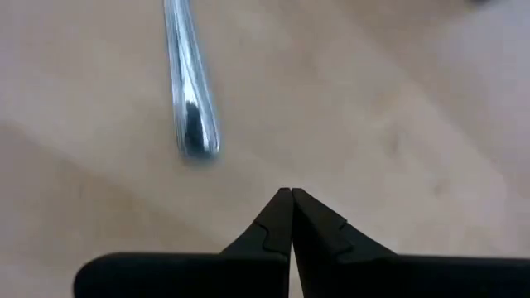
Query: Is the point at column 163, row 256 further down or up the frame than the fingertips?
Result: The point at column 163, row 256 is further down in the frame.
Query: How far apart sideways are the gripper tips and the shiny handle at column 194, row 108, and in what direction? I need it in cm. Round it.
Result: Something like 5 cm left.
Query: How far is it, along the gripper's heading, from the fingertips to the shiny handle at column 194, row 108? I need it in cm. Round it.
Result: 3 cm forward.
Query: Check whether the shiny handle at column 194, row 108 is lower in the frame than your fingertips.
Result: No.
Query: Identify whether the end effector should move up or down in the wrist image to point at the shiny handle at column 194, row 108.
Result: Up, toward the shiny handle at column 194, row 108.
